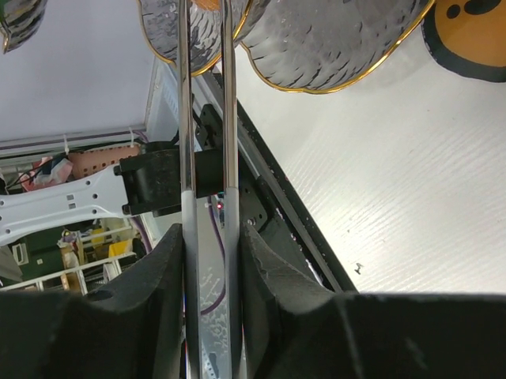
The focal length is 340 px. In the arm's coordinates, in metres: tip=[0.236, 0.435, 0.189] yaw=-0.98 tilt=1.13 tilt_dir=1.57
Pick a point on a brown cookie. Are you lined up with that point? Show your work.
Brown cookie: at (489, 35)
Going straight down, the gripper lands at: (441, 169)
Offset right in the picture ~ 0.010 m
Offset up in the picture ~ 0.083 m
Picture right, in the arm's axes = (cos(yaw), sin(yaw)) = (cos(-0.98), sin(-0.98)) = (0.557, -0.830)
Picture up, in the arm's axes = (-sin(yaw), cos(yaw)) = (0.830, 0.557)
Move = offset right * picture right + offset up * picture up = 0.010 * (0.557, -0.830) + 0.083 * (0.830, 0.557) = (0.074, 0.038) m
Target = tip + move = (0.236, 0.435) + (0.074, 0.038) = (0.310, 0.473) m
Distance to move = sqrt(0.074**2 + 0.038**2) = 0.083 m
Lined up (within 0.02 m)? 0.083 >= 0.02, so no
